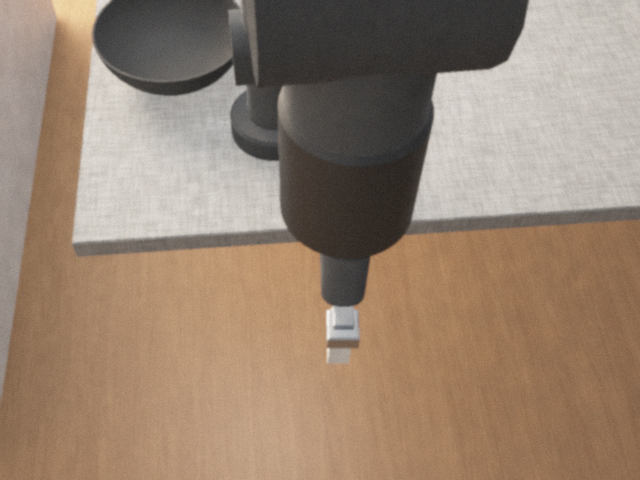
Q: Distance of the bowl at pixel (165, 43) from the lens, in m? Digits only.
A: 1.05
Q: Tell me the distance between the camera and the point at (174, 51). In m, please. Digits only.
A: 1.04
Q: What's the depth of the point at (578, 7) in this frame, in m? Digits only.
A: 1.12
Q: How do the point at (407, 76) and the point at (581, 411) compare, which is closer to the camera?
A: point at (407, 76)
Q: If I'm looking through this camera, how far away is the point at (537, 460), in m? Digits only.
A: 1.47
